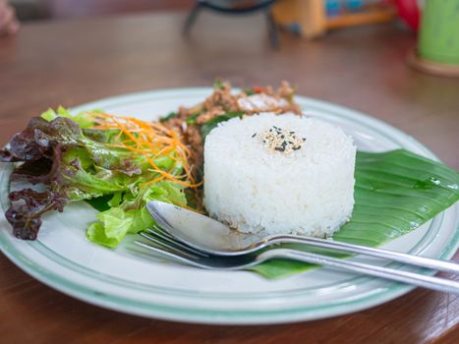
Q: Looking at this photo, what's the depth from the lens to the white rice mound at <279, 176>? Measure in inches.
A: 17.5 inches.
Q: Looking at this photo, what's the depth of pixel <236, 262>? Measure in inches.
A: 15.8 inches.
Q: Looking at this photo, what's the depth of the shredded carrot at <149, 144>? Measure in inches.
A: 19.6 inches.
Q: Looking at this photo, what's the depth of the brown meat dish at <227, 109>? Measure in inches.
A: 21.5 inches.
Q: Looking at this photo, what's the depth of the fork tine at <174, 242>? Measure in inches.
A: 16.6 inches.
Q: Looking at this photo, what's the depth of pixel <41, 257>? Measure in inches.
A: 15.3 inches.
